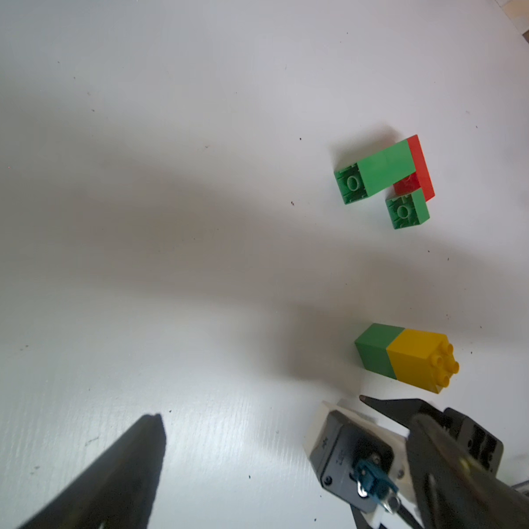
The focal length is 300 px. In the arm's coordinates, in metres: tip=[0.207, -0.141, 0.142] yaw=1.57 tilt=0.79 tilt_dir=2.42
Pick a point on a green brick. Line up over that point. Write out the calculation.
Green brick: at (374, 342)
Going straight down, the gripper lands at: (183, 359)
Error right in the picture ≈ 0.161 m
Error up in the picture ≈ -0.001 m
Picture right, in the arm's axes = (cos(yaw), sin(yaw)) = (cos(1.57), sin(1.57)) = (0.001, 1.000)
Picture up, in the arm's axes = (-sin(yaw), cos(yaw)) = (-1.000, 0.001)
Move = error right * picture right + error up * picture up = 0.161 * (0.001, 1.000) + (-0.001) * (-1.000, 0.001) = (0.001, 0.161) m
New position = tip + move = (0.207, -0.141) + (0.001, 0.161) = (0.208, 0.020) m
Distance to move = sqrt(0.001^2 + 0.161^2) = 0.161 m
Lined up before moving (within 0.02 m)? 0.161 >= 0.02, so no
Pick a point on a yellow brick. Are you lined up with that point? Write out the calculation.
Yellow brick: at (424, 362)
Going straight down, the gripper lands at: (183, 359)
Error right in the picture ≈ 0.161 m
Error up in the picture ≈ -0.008 m
Picture right, in the arm's axes = (cos(yaw), sin(yaw)) = (cos(1.57), sin(1.57)) = (0.001, 1.000)
Picture up, in the arm's axes = (-sin(yaw), cos(yaw)) = (-1.000, 0.001)
Move = error right * picture right + error up * picture up = 0.161 * (0.001, 1.000) + (-0.008) * (-1.000, 0.001) = (0.008, 0.161) m
New position = tip + move = (0.207, -0.141) + (0.008, 0.161) = (0.215, 0.020) m
Distance to move = sqrt(0.008^2 + 0.161^2) = 0.161 m
Lined up (within 0.02 m)? 0.161 >= 0.02, so no
